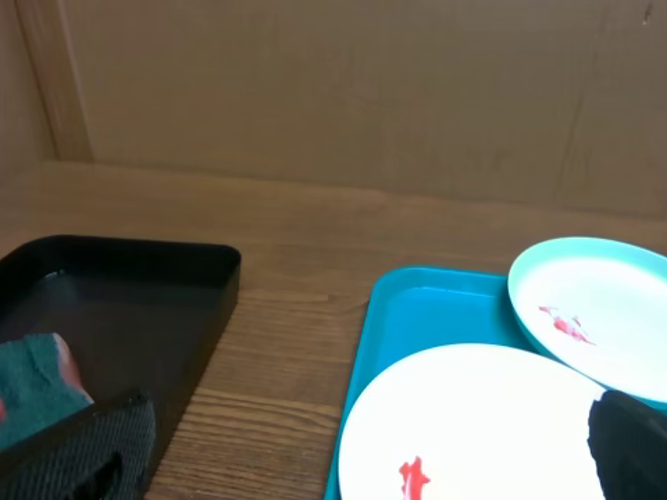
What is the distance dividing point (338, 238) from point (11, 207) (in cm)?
38.7

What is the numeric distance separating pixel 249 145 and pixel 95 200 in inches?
8.00

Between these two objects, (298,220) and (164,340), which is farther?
(298,220)

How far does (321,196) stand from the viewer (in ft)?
1.949

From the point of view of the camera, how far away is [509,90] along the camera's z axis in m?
0.531

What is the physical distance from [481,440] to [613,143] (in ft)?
1.470

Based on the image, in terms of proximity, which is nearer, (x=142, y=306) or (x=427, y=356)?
(x=427, y=356)

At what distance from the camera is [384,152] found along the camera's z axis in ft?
1.968

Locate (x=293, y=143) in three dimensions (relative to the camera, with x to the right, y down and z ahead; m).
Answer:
(-0.052, -0.144, 0.621)

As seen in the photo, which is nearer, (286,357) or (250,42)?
(286,357)

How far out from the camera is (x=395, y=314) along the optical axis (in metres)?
0.376

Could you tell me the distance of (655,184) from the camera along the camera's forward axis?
0.544m

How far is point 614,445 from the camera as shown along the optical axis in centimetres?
8.1

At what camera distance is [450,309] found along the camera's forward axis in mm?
384

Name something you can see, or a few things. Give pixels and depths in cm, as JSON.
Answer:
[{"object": "sponge", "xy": [18, 389], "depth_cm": 27.4}, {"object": "white plate", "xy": [484, 418], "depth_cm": 27.8}]

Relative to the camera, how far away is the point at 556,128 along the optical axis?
0.539 meters

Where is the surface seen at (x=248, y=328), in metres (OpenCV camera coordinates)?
(-0.068, 0.063, 0.370)

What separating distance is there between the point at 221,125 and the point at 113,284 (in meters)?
0.299
